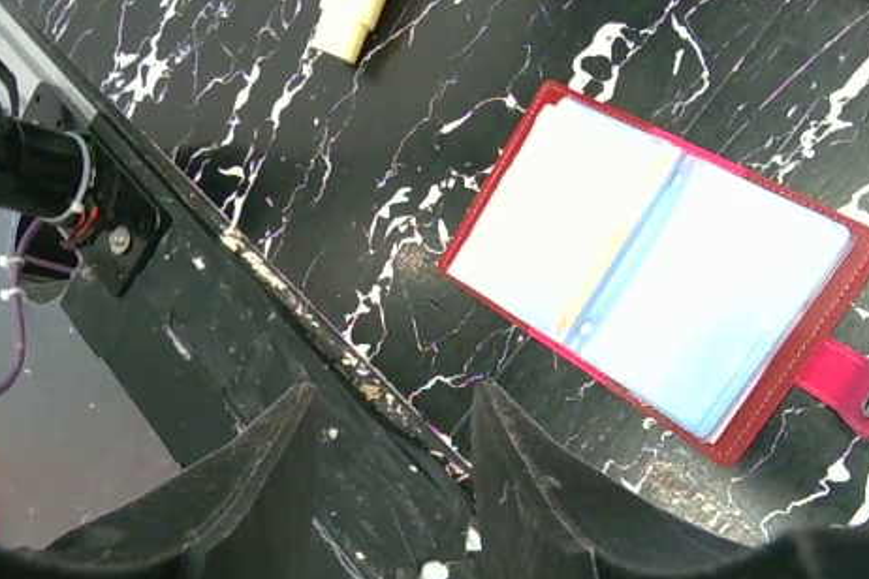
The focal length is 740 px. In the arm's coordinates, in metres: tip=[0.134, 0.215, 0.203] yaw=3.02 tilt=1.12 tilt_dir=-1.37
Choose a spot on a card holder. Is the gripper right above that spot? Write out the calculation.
Card holder: pixel (666, 267)
Going straight down, the gripper lands at: (643, 413)
Gap right in the picture ≈ 0.014 m
Gap up in the picture ≈ 0.059 m
Picture right, in the arm's axes = (cos(yaw), sin(yaw)) = (cos(3.02), sin(3.02)) = (-0.993, 0.121)
Picture up, in the arm's axes = (-sin(yaw), cos(yaw)) = (-0.121, -0.993)
Move = gap right * picture right + gap up * picture up = 0.014 * (-0.993, 0.121) + 0.059 * (-0.121, -0.993) = (-0.021, -0.057) m
Goal = tip + move = (0.134, 0.215) + (-0.021, -0.057) = (0.113, 0.158) m
Length of the move = sqrt((-0.021)^2 + (-0.057)^2) = 0.061 m
Lined up (within 0.02 m)? 0.061 >= 0.02, so no
